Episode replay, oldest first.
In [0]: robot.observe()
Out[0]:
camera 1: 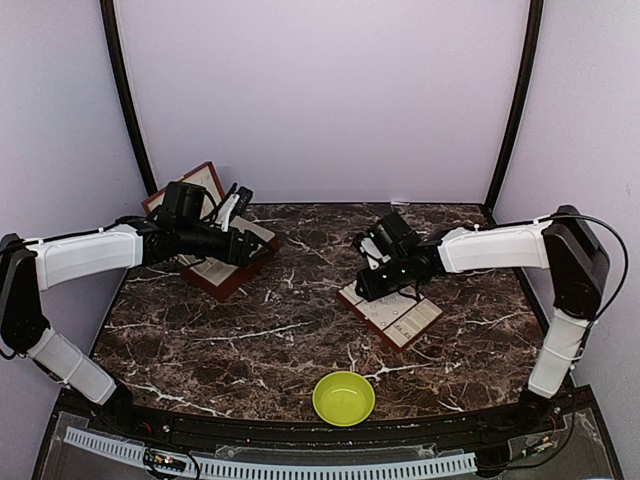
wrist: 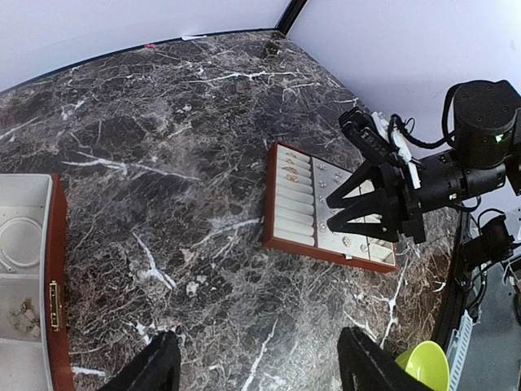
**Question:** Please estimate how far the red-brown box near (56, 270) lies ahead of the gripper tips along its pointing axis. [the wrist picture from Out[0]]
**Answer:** 8.6 cm ahead.

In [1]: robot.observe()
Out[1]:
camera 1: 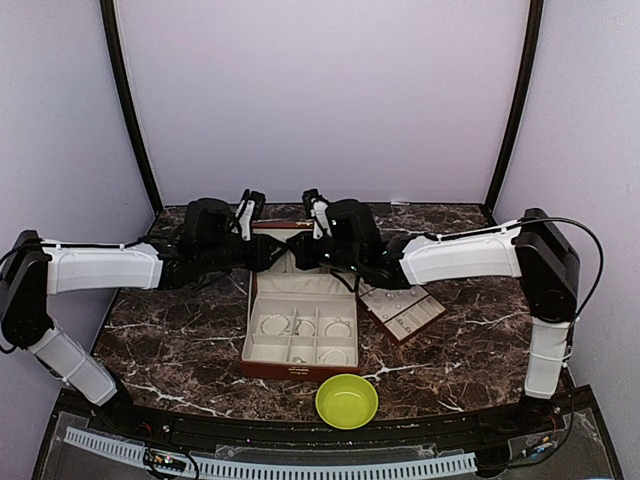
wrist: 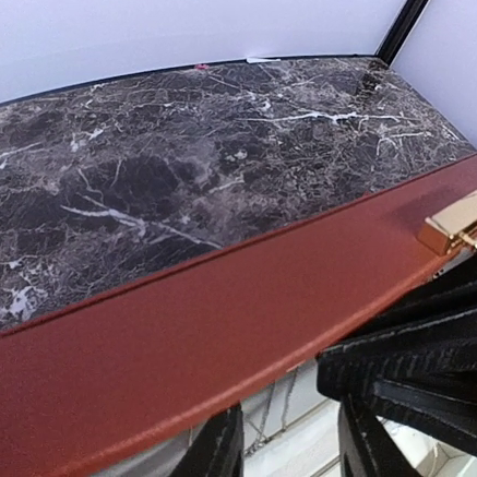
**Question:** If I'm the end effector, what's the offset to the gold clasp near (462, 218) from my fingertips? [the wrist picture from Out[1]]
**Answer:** 5.1 cm to the right, 4.4 cm up and 3.2 cm forward in the hand's frame.

